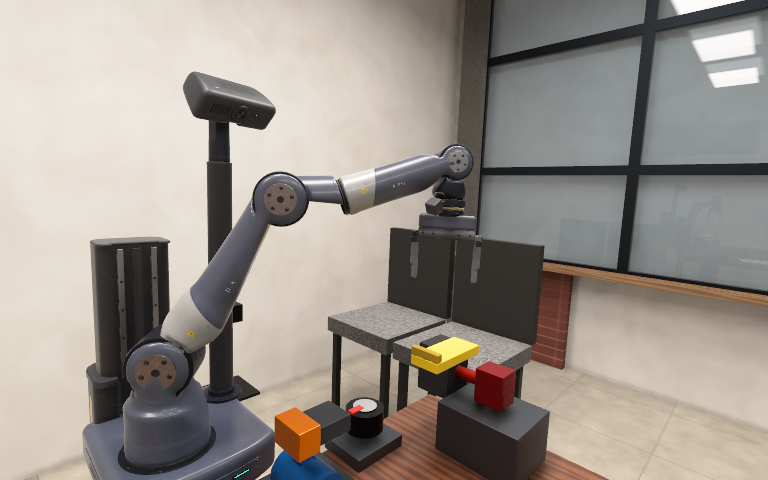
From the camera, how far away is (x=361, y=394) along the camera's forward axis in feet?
8.938

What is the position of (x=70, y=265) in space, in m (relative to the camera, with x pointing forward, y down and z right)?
(1.872, 0.120, -1.475)

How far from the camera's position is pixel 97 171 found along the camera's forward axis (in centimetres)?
190.6

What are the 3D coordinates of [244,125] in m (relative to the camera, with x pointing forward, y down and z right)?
(0.866, -0.249, -0.304)

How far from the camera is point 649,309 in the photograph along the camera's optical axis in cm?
285.0

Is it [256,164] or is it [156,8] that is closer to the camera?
[156,8]

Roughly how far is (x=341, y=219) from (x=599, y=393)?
226.6 centimetres

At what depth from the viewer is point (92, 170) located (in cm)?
189.1

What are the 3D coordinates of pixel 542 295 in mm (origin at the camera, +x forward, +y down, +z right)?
(3307, 461, 1317)

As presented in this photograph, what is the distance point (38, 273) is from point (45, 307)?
161 millimetres

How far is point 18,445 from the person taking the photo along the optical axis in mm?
1809

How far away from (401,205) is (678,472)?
2.487 meters

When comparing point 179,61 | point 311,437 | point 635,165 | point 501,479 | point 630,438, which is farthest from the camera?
point 635,165

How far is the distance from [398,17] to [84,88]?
7.577 ft

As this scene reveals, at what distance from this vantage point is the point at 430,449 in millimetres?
945

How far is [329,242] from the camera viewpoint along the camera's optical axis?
2961 millimetres

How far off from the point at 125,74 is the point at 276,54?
2.889 feet

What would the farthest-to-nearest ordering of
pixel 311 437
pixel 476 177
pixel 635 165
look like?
1. pixel 476 177
2. pixel 635 165
3. pixel 311 437

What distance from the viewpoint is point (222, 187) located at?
87.1 centimetres

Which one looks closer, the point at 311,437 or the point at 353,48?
the point at 311,437

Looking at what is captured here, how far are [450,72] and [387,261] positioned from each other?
1903mm

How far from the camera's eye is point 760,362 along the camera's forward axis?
2.457 m

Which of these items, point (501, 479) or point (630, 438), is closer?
point (501, 479)
